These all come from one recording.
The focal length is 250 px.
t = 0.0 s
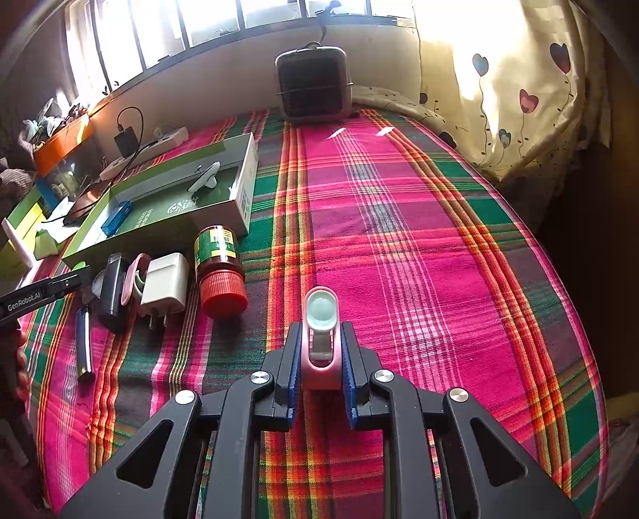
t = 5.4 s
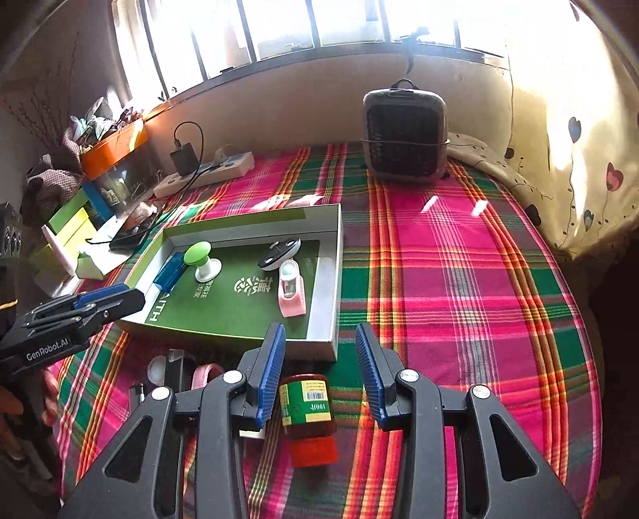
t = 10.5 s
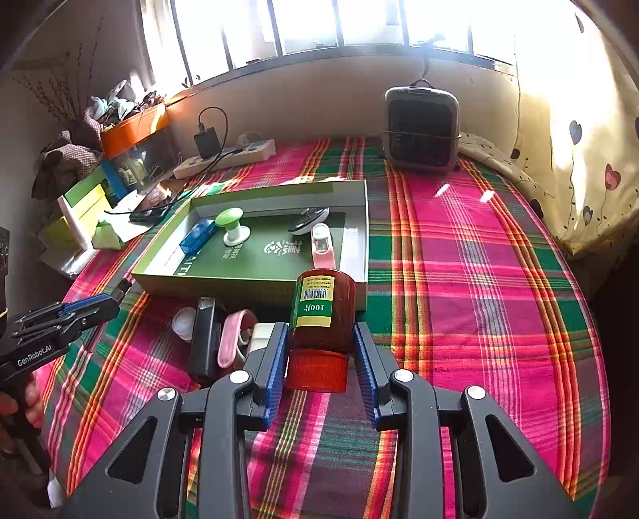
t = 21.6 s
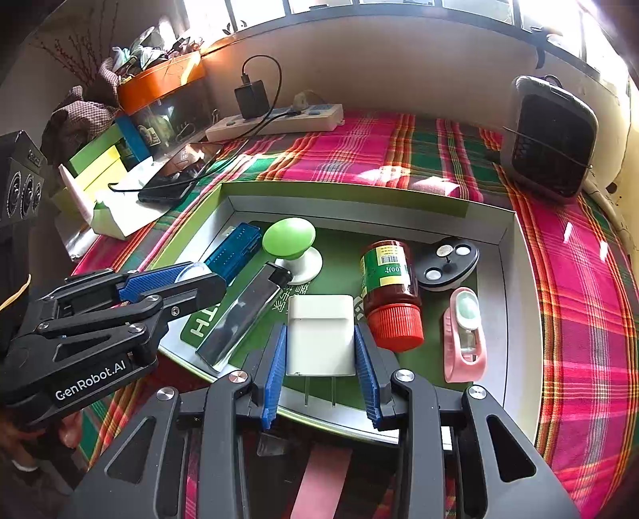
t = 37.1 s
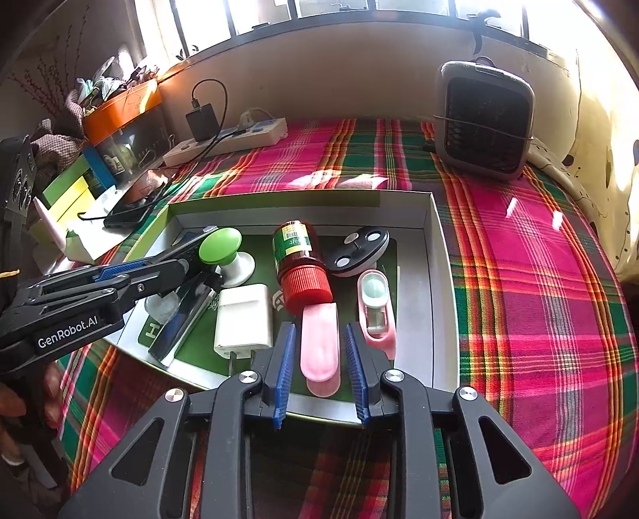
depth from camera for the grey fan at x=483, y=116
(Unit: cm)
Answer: about 17.5 cm
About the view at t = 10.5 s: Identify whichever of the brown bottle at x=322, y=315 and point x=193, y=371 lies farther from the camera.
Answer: point x=193, y=371
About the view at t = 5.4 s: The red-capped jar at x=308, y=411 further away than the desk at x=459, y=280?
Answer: no
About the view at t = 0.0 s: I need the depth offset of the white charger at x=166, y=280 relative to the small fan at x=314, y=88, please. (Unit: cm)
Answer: about -15.4 cm
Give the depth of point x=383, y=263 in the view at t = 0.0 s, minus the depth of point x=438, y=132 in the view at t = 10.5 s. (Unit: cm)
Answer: -12.2 cm
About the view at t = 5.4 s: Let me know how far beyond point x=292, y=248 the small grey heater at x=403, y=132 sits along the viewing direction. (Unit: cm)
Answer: about 4.6 cm
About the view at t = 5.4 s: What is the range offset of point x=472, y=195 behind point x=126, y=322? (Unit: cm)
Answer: about 9.8 cm
